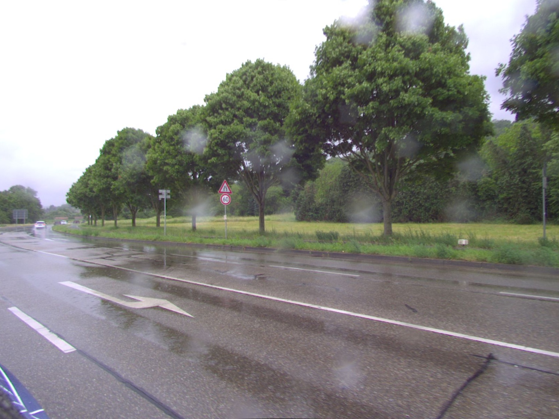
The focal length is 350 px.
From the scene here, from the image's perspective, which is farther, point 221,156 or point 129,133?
point 129,133

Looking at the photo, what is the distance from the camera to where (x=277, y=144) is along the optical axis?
20328 mm

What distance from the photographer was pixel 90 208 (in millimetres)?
72034

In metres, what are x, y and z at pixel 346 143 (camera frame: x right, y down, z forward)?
(3.99, -3.84, 20.84)

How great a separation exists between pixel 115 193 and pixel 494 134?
41296 millimetres

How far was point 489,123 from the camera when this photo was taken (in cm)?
1548

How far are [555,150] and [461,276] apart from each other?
116 ft

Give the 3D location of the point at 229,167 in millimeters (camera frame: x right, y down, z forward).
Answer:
(-3917, -3201, 27055)

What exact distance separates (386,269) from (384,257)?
2063mm

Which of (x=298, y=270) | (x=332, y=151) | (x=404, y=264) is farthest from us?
(x=332, y=151)

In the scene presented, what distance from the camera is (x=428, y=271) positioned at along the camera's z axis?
424 inches

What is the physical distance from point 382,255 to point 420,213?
37.1 metres

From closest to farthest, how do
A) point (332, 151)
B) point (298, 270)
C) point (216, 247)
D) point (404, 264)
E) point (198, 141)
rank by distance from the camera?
point (404, 264) → point (298, 270) → point (216, 247) → point (332, 151) → point (198, 141)

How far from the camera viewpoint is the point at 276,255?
15.1 metres

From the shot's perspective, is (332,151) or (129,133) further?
(129,133)

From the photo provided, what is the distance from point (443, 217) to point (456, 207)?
2157 mm

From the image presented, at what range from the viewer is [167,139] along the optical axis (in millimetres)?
29527

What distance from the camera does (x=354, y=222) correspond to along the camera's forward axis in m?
52.5

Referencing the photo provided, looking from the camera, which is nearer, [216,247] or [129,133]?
[216,247]

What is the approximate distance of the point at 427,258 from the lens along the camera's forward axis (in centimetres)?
1070

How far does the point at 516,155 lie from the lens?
39905 millimetres

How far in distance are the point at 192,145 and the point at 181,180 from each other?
19.9 ft

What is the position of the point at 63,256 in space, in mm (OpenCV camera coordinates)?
(-9049, 1892, 14737)
